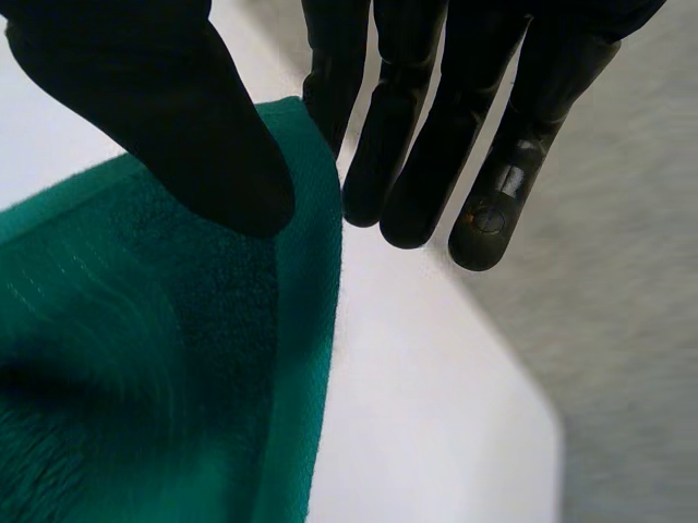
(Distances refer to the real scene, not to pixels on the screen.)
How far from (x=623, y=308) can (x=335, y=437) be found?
461 millimetres

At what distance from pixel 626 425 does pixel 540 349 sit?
0.161 meters

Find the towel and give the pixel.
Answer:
(218, 360)

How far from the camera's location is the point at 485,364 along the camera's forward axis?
62.6 centimetres

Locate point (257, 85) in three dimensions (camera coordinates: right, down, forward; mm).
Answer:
(-131, -259, 643)

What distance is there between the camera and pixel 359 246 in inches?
22.53

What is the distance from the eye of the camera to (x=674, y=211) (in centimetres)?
54.2

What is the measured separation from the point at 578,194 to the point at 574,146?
65 millimetres

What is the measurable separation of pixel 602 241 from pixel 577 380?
0.714 feet

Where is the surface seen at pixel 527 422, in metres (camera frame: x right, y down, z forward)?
(0.260, 0.235, 0.610)

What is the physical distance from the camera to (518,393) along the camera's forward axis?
646 millimetres

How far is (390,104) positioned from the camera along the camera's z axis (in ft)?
0.453

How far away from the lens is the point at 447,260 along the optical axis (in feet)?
2.271

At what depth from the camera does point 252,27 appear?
0.743 m

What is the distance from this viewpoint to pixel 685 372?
22.84 inches
